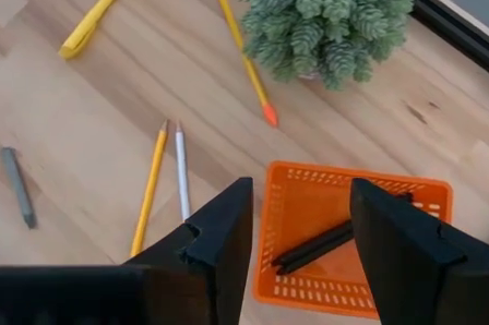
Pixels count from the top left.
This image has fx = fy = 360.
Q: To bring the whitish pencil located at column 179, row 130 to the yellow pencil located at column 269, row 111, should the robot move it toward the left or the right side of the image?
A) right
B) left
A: A)
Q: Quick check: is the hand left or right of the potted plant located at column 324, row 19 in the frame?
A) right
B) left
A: B)
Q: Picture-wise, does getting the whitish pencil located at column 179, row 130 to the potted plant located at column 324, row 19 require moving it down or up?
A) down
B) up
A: B)
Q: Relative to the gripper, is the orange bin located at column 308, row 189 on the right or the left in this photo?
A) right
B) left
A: A)
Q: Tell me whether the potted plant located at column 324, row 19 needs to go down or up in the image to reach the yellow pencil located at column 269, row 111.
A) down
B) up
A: A)
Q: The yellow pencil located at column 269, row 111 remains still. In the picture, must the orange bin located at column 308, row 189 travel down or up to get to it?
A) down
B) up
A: B)
